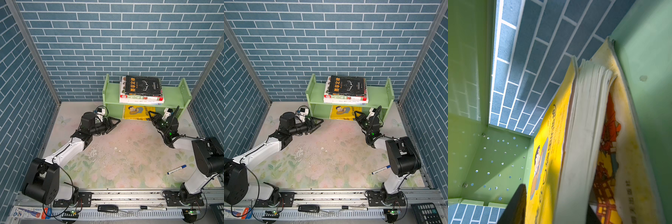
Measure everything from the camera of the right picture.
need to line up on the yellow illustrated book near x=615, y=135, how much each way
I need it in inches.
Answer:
2.4 in to the right, then 1.1 in up.
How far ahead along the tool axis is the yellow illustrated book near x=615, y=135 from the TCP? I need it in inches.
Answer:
~1.0 in.
